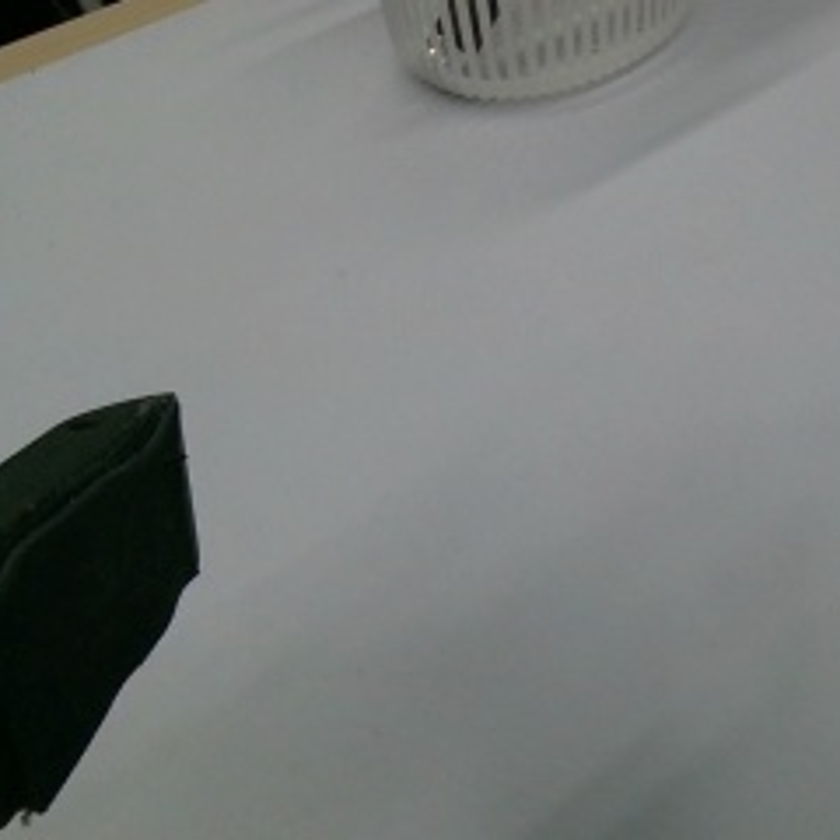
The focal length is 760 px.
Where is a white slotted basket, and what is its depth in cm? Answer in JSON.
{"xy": [488, 47], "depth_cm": 26.8}
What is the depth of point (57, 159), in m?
0.302
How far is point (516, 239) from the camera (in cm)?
24.1
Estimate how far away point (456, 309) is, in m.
0.225
